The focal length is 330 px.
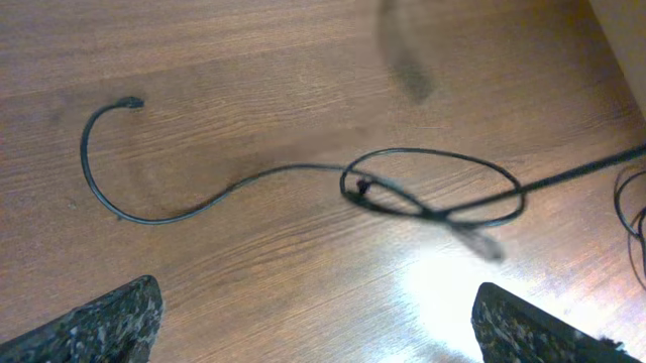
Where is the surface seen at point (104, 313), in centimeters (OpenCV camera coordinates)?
(-4.7, 2.8, 7.0)

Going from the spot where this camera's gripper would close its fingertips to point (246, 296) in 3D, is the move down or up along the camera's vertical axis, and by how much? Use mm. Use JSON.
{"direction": "down", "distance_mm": 101}

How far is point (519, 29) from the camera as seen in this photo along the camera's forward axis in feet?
2.04

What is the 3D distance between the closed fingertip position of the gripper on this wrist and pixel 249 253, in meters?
0.32

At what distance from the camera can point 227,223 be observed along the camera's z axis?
1.287 feet

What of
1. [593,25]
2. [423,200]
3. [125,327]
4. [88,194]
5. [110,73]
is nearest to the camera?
[125,327]

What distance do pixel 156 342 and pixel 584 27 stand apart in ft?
3.11

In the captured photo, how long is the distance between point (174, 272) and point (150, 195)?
0.09 m

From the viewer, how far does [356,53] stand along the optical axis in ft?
1.63

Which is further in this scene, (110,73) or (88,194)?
(110,73)

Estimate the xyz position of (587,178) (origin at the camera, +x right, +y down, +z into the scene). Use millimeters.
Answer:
(487, -6, 597)

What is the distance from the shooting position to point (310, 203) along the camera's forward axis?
16.88 inches

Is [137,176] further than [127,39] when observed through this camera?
No

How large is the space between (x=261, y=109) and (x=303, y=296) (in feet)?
0.81

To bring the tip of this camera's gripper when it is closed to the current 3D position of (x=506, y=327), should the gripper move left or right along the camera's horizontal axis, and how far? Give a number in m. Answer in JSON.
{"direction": "right", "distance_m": 0.047}

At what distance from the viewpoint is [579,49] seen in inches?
26.28

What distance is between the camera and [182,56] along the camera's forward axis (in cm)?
41.6

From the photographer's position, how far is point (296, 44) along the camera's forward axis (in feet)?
1.54

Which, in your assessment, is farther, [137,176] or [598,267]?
[598,267]

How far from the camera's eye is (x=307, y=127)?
44.9cm

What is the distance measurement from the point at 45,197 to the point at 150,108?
0.14 metres

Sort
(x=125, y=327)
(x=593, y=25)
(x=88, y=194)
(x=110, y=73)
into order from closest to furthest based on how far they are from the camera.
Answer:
1. (x=125, y=327)
2. (x=88, y=194)
3. (x=110, y=73)
4. (x=593, y=25)

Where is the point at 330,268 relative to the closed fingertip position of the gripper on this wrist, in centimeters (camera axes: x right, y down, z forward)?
(1.0, 7.7, 32.4)

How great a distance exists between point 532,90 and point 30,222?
76.7 cm

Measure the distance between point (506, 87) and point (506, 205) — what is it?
0.708ft

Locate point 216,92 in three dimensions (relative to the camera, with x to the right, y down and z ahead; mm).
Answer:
(-138, -116, 420)

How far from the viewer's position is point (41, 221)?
0.34 metres
